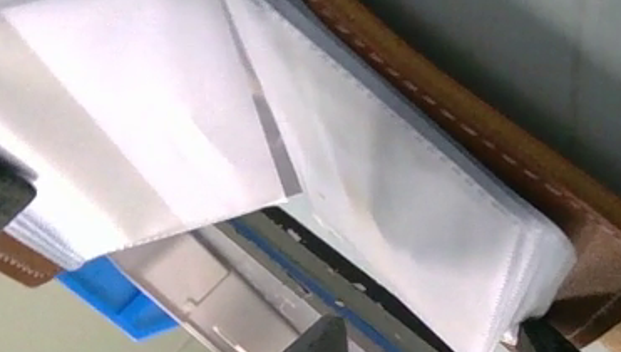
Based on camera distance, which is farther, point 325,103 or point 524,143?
point 325,103

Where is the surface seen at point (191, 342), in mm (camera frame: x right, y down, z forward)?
(-269, 389, 1712)

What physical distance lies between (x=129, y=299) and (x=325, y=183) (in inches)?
26.62

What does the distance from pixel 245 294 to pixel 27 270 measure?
468mm

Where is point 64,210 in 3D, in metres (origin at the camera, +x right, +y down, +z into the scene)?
(-0.050, 0.008, 0.159)

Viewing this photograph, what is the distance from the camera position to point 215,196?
16.9cm

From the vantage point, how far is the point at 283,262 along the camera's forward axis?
0.353 meters

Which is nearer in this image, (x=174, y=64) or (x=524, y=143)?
(x=524, y=143)

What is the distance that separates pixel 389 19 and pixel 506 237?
0.035m

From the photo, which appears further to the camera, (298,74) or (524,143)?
(298,74)

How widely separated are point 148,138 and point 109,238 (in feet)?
0.143

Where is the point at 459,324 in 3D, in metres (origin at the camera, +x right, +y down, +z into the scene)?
(0.030, 0.029, 0.138)

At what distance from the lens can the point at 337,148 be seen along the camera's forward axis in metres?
0.121

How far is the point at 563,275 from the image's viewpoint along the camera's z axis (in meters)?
0.100

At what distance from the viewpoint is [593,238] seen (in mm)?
87

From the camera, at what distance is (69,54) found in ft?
0.386

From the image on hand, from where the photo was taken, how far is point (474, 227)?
10.0cm

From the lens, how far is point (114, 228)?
172 millimetres

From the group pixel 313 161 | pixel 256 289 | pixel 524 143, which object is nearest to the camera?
pixel 524 143

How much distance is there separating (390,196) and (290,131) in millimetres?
26

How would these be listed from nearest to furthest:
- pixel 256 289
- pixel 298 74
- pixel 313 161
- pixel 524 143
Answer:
1. pixel 524 143
2. pixel 298 74
3. pixel 313 161
4. pixel 256 289

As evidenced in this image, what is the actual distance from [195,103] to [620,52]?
0.083 meters

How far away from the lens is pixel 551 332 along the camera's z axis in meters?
0.116
